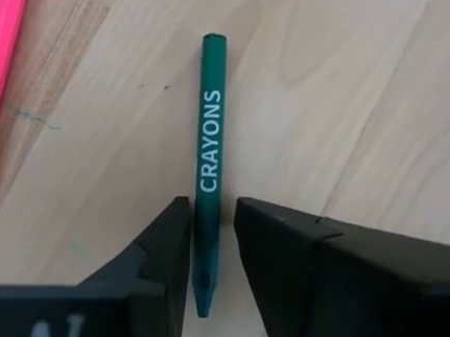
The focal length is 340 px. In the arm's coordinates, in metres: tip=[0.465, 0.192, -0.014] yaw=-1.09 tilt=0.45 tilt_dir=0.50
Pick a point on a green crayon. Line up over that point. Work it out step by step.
Green crayon: pixel (209, 167)
Spot straight below the gripper: (214, 216)
Gap right in the picture ≈ -0.003 m
Gap up in the picture ≈ 0.015 m
Picture right, in the arm's axes = (cos(yaw), sin(yaw)) = (cos(-1.09), sin(-1.09)) = (0.462, -0.887)
Picture up, in the arm's axes = (-sin(yaw), cos(yaw)) = (0.887, 0.462)
Move = gap right × picture right + gap up × picture up = -0.003 × (0.462, -0.887) + 0.015 × (0.887, 0.462) = (0.012, 0.010) m
Goal = tip + move = (0.465, 0.192) + (0.012, 0.010) = (0.477, 0.202) m
Length of the move = √(0.012² + 0.010²) = 0.016 m
Already lined up (within 0.02 m)? 0.016 < 0.02, so yes
